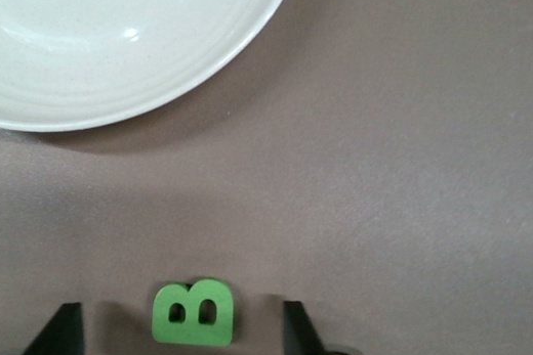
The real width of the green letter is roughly 0.8 inches.
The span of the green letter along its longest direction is 1.2 inches.
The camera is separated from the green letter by 6.0 inches.
